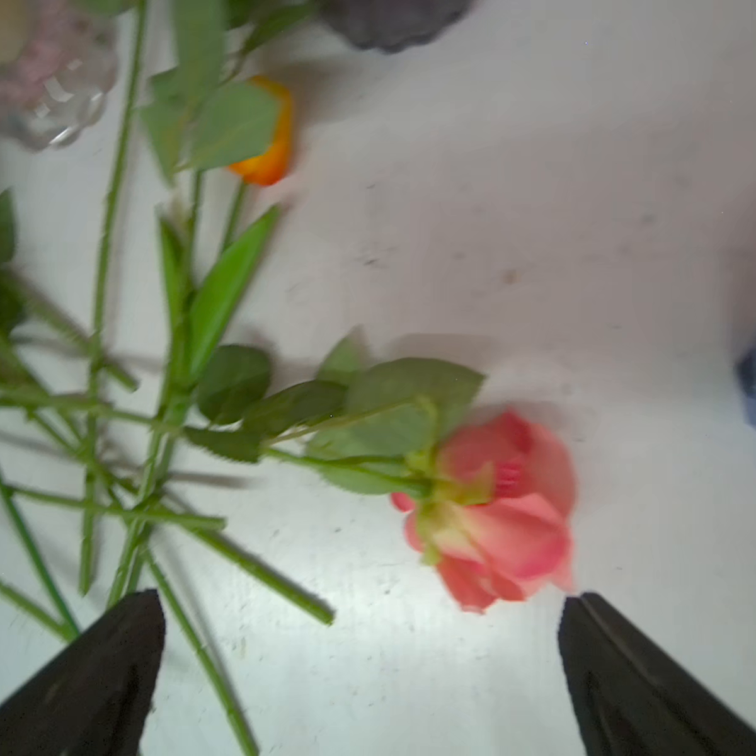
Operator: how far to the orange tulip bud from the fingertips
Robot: I'd put it at 7.7 inches.
